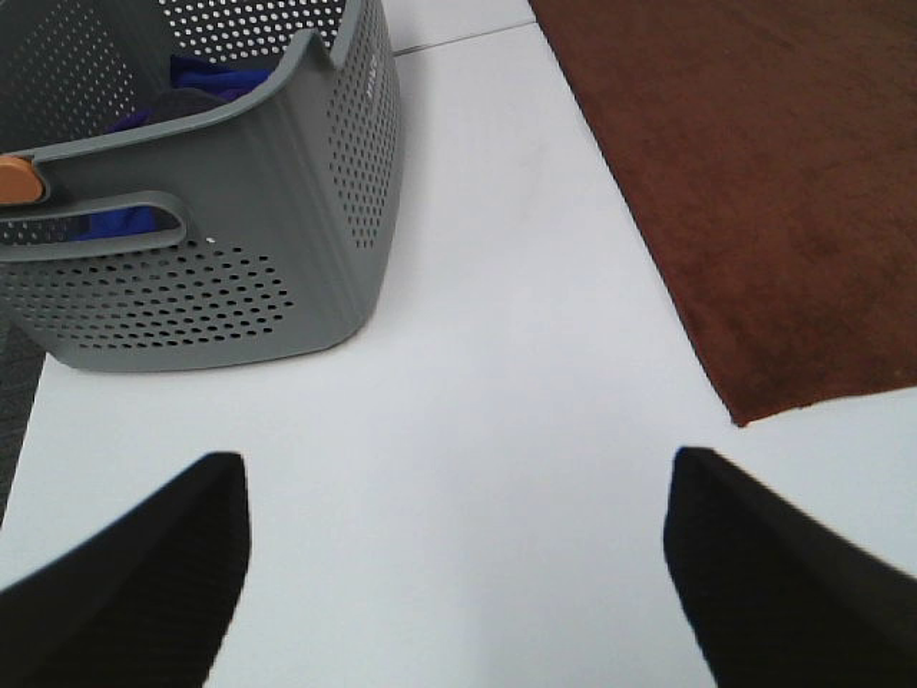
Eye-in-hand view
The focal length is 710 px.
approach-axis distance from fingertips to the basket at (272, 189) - 26.4 centimeters
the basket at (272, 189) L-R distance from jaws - left 9.1 centimeters
